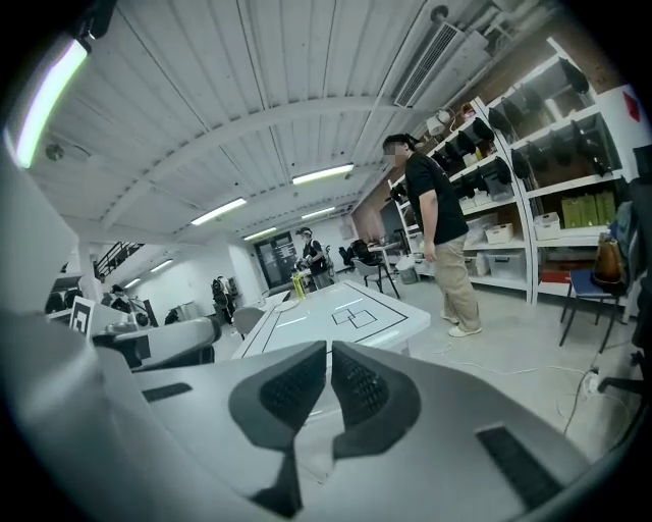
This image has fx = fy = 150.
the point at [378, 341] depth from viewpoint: 0.3 m
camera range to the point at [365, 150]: 2.9 m
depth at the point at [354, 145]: 2.6 m
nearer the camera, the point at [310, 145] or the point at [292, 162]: the point at [310, 145]
